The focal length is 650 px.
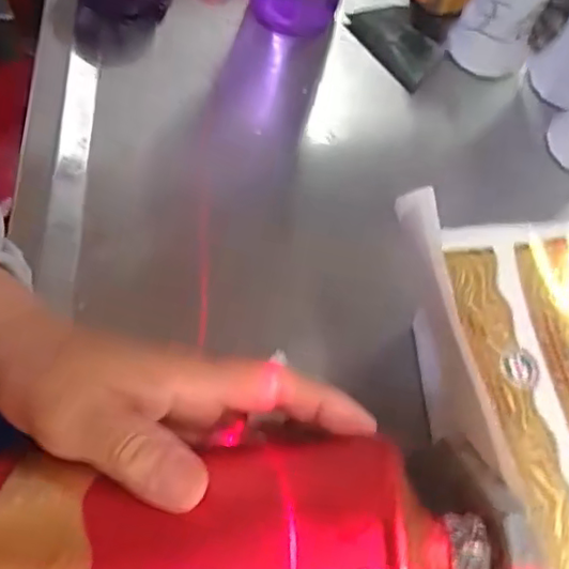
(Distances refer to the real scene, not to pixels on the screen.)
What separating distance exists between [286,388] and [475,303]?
0.14 meters

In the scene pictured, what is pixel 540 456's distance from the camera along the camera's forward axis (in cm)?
32.1

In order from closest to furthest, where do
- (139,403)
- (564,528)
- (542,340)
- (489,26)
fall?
(139,403), (564,528), (542,340), (489,26)

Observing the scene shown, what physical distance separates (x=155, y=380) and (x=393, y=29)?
1.300 feet

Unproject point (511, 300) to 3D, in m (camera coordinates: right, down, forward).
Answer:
(0.125, 0.009, 0.363)

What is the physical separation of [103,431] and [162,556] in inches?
1.86

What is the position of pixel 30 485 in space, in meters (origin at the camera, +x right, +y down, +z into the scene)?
(-0.099, 0.078, 0.242)

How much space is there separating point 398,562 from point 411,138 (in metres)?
0.40

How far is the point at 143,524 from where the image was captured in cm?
22.2

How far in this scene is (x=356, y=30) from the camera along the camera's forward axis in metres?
0.54

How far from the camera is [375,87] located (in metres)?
0.53

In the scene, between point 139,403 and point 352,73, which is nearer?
point 139,403

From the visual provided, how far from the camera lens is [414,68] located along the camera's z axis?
51.4cm

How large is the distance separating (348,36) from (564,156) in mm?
189

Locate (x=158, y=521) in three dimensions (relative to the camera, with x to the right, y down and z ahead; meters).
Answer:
(-0.045, 0.084, 0.222)

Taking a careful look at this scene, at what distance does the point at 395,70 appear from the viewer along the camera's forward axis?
0.52 meters

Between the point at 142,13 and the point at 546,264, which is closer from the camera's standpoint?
the point at 546,264

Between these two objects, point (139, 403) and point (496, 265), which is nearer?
point (139, 403)

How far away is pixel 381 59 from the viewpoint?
0.53 metres

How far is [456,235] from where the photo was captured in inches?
14.49

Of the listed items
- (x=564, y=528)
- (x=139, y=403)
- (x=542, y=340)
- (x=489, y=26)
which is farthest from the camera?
(x=489, y=26)

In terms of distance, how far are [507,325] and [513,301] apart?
0.054 ft

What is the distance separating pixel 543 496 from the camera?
31.3 cm
